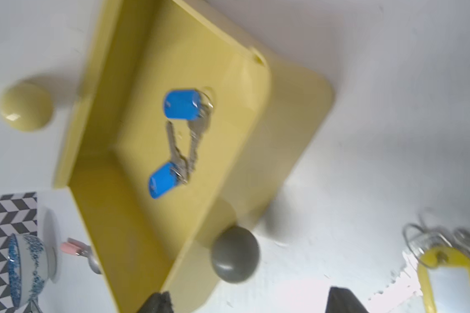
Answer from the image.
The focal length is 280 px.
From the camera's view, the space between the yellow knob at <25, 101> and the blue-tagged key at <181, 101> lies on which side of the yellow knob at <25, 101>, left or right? right
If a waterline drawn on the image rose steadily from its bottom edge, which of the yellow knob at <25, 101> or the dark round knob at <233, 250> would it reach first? the dark round knob
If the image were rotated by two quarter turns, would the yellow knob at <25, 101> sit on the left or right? right
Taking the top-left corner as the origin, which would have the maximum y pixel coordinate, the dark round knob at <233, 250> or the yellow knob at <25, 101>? the dark round knob
